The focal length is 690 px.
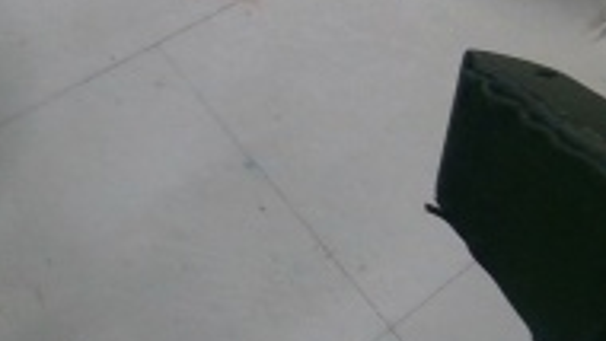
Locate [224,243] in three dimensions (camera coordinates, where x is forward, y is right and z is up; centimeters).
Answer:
(16.3, -1.9, -1.7)

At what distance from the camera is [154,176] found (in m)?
0.166

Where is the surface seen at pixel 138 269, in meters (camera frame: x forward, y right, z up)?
(0.154, -0.037, -0.023)

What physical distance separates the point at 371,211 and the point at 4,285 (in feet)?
0.291

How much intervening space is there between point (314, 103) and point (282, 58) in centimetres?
1.6

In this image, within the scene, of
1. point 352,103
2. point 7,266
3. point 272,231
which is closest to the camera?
point 7,266

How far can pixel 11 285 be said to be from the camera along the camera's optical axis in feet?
0.475

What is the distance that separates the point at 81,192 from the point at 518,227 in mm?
101

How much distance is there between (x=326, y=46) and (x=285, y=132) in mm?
31

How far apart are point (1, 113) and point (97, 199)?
34 millimetres

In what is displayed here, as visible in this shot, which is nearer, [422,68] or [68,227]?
[68,227]

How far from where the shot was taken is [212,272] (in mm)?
159

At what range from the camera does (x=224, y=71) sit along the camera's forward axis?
185mm

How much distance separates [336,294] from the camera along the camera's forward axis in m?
0.165

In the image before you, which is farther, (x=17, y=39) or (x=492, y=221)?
(x=17, y=39)

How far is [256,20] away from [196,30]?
0.018 meters

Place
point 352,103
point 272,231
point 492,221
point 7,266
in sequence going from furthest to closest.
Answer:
point 352,103
point 272,231
point 7,266
point 492,221

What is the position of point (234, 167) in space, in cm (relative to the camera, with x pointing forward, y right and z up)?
(17.3, -1.7, 0.1)

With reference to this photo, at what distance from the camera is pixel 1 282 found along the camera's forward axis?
144 millimetres

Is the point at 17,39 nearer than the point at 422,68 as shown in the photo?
Yes

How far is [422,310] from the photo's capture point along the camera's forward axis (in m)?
0.168

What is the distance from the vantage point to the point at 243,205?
16.8 centimetres

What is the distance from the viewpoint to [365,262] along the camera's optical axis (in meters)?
0.170
